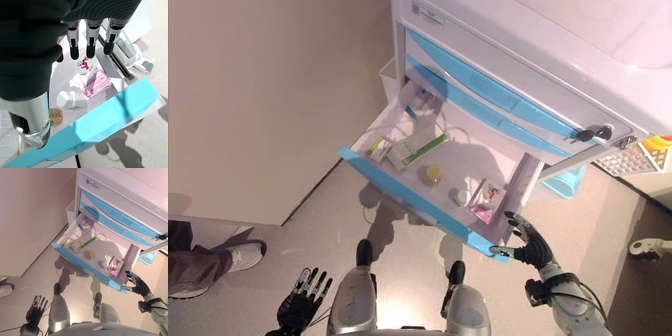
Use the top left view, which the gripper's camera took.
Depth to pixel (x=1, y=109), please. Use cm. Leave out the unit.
41.8
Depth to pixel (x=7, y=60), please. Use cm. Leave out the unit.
4.7
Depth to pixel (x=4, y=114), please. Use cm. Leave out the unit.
41.4
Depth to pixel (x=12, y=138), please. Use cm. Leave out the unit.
38.7
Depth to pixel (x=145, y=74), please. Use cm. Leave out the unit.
70.0
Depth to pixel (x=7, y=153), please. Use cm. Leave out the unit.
35.3
